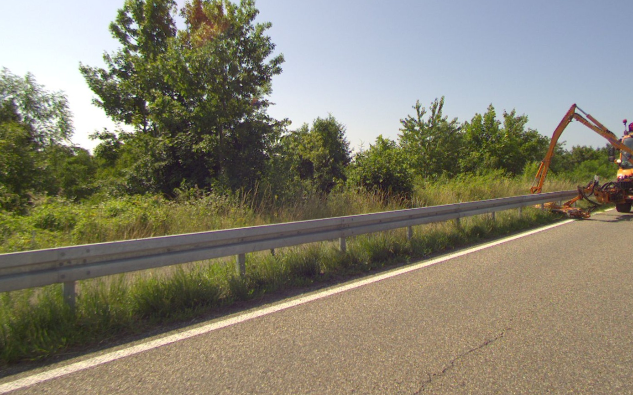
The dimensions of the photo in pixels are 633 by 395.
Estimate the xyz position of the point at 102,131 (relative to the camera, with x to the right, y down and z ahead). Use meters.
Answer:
(-10.37, -3.05, 21.36)

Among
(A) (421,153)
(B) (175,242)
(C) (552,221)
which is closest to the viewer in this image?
(B) (175,242)

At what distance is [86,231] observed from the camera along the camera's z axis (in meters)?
7.70

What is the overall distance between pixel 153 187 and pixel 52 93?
4.60 meters

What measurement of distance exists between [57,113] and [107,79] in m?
6.09

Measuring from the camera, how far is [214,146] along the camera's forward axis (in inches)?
575

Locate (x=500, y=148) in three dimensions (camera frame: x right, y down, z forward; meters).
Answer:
(13.49, -3.48, 33.66)

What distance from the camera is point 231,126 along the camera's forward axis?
17.6 m

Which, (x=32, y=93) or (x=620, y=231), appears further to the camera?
(x=32, y=93)

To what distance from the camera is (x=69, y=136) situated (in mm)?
14785

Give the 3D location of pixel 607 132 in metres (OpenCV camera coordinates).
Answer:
(9.67, -2.09, 15.36)

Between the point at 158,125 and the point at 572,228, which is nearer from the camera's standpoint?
the point at 572,228

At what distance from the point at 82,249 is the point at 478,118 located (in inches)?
1258

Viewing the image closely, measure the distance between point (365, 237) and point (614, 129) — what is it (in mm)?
11520

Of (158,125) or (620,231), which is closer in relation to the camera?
(620,231)

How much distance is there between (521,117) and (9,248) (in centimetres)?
3714

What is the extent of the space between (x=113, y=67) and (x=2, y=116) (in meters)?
7.51

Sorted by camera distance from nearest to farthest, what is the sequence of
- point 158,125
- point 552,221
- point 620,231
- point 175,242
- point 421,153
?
point 175,242 < point 620,231 < point 552,221 < point 158,125 < point 421,153

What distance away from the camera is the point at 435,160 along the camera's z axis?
83.6 ft

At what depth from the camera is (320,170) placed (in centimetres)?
2307

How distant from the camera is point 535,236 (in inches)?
398

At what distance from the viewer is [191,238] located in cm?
877

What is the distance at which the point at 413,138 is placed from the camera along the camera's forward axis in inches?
926
